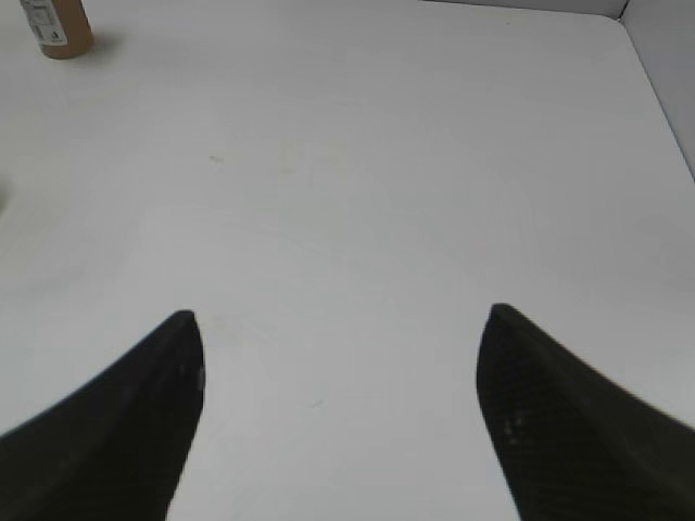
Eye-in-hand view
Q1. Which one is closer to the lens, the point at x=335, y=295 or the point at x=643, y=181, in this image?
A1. The point at x=335, y=295

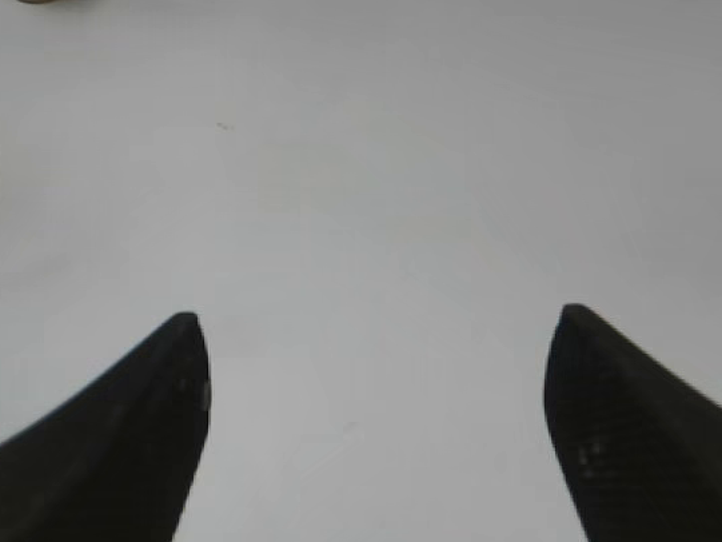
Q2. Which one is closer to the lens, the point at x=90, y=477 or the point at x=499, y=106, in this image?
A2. The point at x=90, y=477

